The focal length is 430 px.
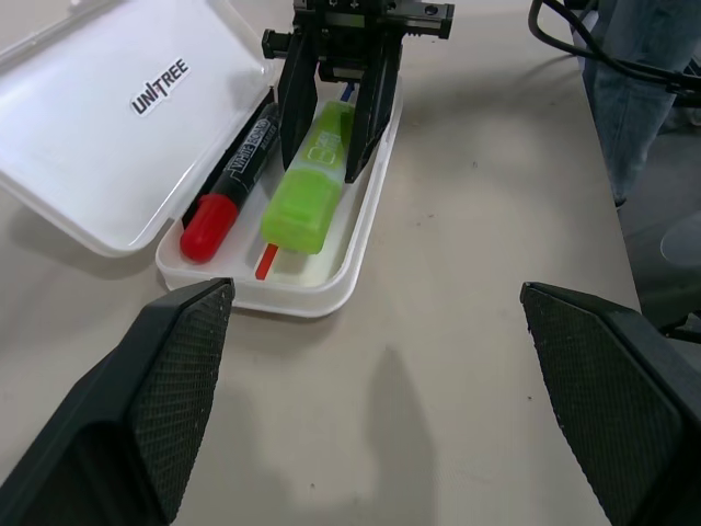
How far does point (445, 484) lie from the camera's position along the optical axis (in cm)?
14.9

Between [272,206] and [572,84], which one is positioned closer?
[272,206]

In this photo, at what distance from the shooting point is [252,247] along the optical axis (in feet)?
0.685

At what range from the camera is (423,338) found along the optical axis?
0.182 meters

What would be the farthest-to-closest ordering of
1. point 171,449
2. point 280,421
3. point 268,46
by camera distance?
point 268,46, point 280,421, point 171,449

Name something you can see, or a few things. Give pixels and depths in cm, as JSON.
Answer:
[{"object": "chunky lime-green highlighter pen", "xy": [310, 184], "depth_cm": 19.0}, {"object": "thin red strip", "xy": [267, 260], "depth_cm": 19.3}]

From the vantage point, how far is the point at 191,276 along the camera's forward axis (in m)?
0.180

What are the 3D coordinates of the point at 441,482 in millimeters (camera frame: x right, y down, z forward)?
(32, 77, 149)

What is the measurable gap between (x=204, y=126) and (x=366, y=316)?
5.68 inches

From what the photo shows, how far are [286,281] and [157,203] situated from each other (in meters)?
0.076

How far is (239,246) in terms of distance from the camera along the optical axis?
210mm

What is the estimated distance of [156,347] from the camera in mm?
65

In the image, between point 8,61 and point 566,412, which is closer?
point 566,412

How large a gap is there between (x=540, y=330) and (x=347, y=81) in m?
0.192

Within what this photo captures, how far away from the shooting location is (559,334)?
86 millimetres

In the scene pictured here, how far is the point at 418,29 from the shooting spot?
0.208 meters

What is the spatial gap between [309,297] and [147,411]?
115 millimetres

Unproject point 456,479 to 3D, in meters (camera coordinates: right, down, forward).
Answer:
(0.037, 0.076, 0.150)
